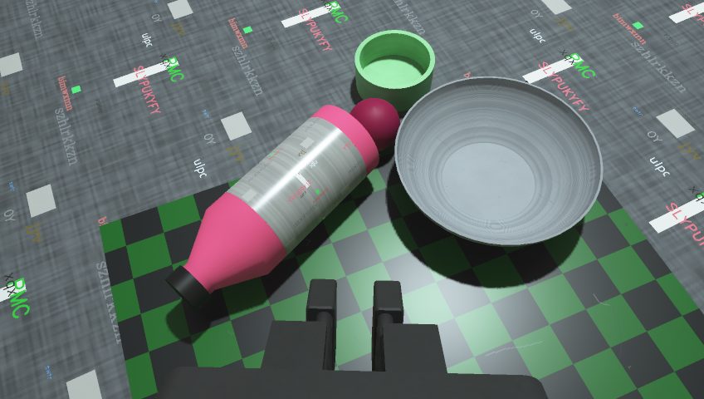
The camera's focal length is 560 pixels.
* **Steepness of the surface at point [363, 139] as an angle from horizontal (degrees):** 43
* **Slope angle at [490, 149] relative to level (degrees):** 0
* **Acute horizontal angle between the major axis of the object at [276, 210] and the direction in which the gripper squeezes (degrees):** 50
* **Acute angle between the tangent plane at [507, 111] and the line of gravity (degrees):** 50
